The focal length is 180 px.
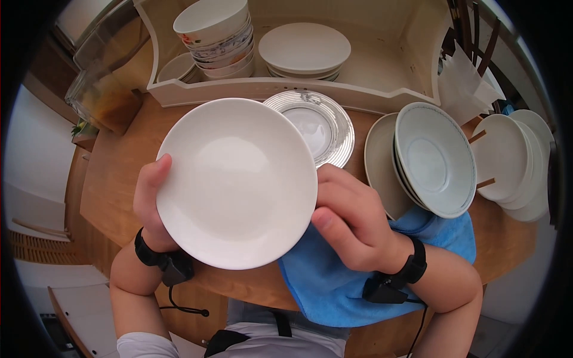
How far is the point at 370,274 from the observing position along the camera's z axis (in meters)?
0.21

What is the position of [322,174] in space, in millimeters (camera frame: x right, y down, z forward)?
(36, -8, 168)

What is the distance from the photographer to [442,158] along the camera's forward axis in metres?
0.21

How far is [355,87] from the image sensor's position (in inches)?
9.61

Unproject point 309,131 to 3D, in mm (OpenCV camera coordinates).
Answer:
(36, -73, 250)

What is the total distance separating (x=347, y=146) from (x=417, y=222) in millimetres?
151

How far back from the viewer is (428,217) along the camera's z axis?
199 mm

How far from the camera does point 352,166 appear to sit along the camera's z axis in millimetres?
273

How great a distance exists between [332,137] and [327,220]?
0.461 feet

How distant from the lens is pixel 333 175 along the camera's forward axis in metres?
0.17

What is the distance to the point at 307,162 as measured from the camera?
0.476 ft

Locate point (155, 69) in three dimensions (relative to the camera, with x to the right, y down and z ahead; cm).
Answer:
(-27.0, -24.0, 25.8)

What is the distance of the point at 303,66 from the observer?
23.1 centimetres

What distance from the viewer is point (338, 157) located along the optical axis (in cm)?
23.7
